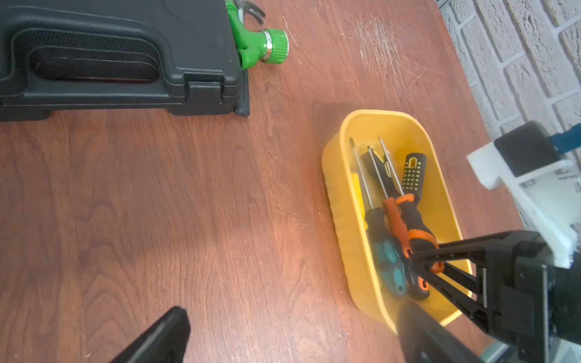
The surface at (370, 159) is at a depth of 32.9 centimetres.
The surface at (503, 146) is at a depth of 16.9 centimetres.
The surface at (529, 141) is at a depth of 15.7 centimetres.
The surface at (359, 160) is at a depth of 32.8 centimetres.
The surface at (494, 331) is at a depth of 15.6 centimetres.
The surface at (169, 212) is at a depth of 22.6 centimetres.
